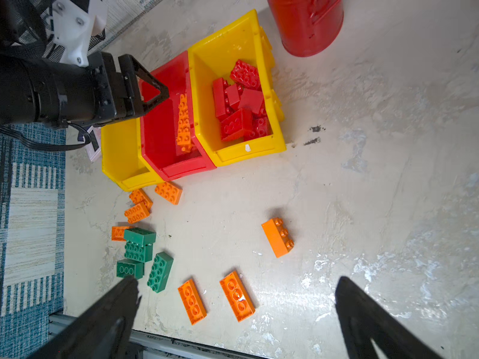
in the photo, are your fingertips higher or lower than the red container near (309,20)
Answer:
Lower.
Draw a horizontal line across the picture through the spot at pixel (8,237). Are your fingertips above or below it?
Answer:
Below.
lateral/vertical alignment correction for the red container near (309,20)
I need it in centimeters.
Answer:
right 9.4, then up 13.8
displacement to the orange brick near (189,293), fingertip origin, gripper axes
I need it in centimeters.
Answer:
left 8.4, then down 25.9, then forward 18.1
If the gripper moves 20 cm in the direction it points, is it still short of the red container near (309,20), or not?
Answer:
Yes.
